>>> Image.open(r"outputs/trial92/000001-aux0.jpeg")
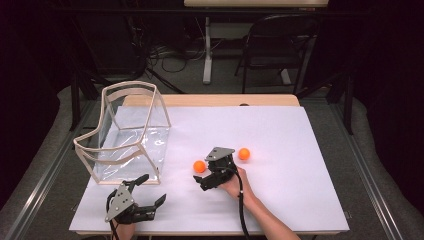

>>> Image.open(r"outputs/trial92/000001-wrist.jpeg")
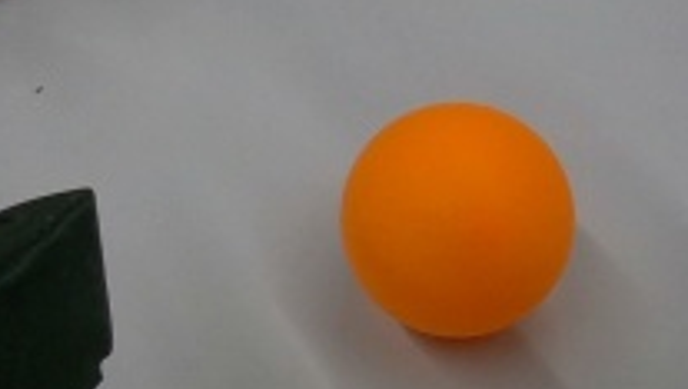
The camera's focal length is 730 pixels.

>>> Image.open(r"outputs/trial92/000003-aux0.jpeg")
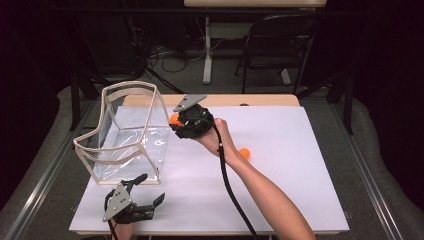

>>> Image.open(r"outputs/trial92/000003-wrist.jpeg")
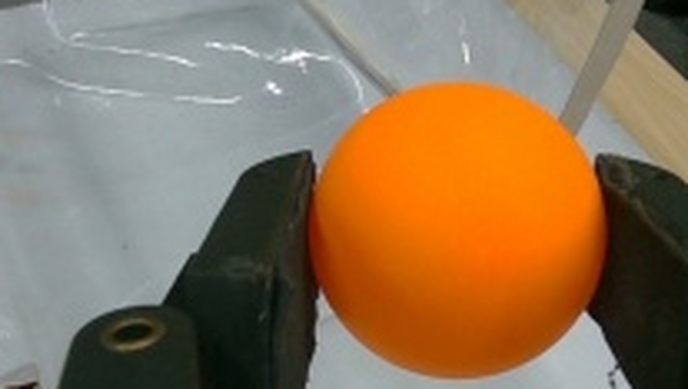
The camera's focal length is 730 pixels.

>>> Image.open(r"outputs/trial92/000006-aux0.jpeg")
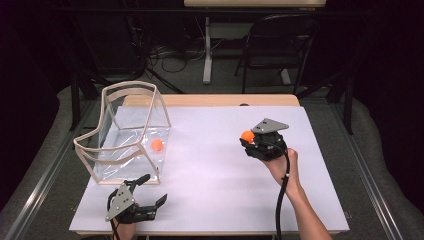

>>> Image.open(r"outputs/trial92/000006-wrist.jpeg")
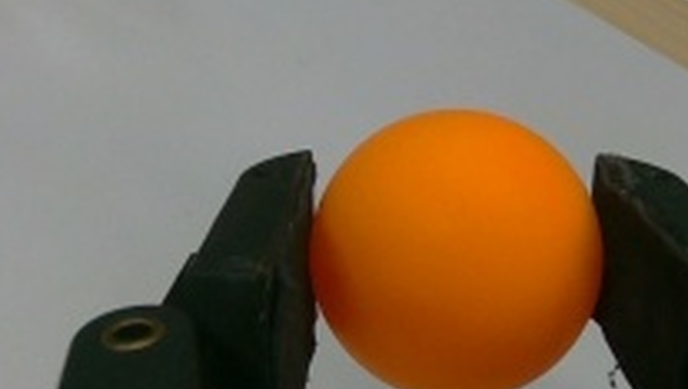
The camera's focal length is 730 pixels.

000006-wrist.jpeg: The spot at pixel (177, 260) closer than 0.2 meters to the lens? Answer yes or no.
no
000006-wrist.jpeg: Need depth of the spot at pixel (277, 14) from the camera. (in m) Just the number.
0.353
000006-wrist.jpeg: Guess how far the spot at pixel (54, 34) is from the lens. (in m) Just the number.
0.329
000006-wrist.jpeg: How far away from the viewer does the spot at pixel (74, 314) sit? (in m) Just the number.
0.256
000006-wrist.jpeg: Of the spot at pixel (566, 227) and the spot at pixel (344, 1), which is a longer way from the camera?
spot at pixel (344, 1)
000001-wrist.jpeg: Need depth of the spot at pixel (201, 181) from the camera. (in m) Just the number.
0.158
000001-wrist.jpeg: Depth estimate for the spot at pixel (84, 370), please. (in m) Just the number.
0.080
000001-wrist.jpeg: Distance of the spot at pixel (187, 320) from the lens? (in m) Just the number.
0.141
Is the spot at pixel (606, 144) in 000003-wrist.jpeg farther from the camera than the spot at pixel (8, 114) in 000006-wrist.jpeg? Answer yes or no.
yes
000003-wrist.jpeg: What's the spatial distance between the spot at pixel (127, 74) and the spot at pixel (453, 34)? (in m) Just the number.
0.188
